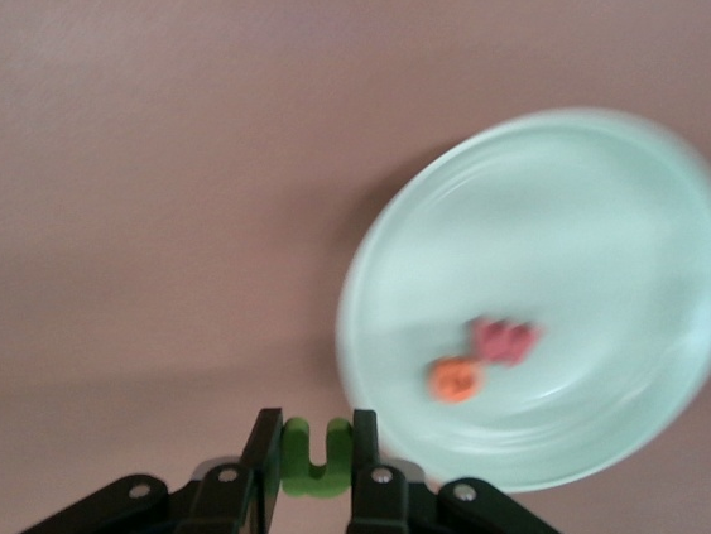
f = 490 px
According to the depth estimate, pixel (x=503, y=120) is two hundred thirty-four millimetres from the camera.
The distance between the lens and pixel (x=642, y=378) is two hundred seventy millimetres.
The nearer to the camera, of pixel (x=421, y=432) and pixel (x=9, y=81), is pixel (x=9, y=81).
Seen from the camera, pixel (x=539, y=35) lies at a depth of two hundred twenty-five millimetres.
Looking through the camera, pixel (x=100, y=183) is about two hundred twenty-five millimetres away.
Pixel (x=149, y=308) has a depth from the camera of two hundred forty-four millimetres.
